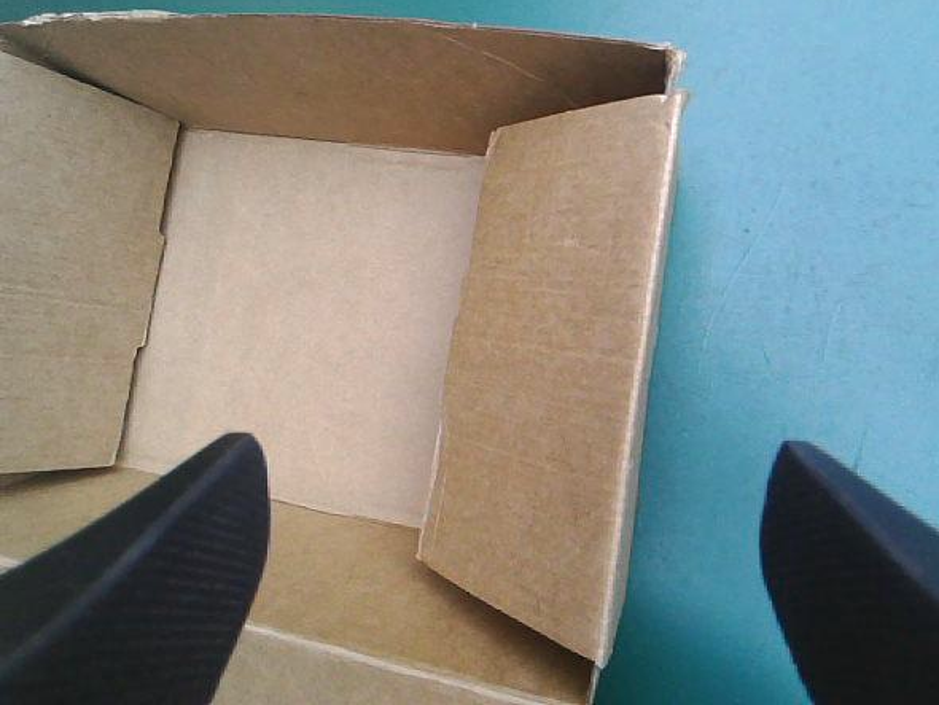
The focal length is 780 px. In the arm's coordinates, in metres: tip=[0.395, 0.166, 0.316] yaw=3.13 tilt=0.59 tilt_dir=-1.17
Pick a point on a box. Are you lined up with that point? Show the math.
Box: at (358, 242)
Spot straight below the gripper: (611, 460)
Error right in the image ≈ -0.135 m
Error up in the image ≈ 0.095 m
Image right, in the arm's axes = (cos(yaw), sin(yaw)) = (cos(3.13), sin(3.13)) = (-1.000, 0.012)
Image up, in the arm's axes = (-sin(yaw), cos(yaw)) = (-0.012, -1.000)
Move = error right × image right + error up × image up = -0.135 × (-1.000, 0.012) + 0.095 × (-0.012, -1.000) = (0.134, -0.097) m
New position = tip + move = (0.395, 0.166) + (0.134, -0.097) = (0.529, 0.069) m
Length of the move = √(0.134² + (-0.097)²) = 0.165 m
Lined up (within 0.02 m)? 0.165 ≥ 0.02, so no
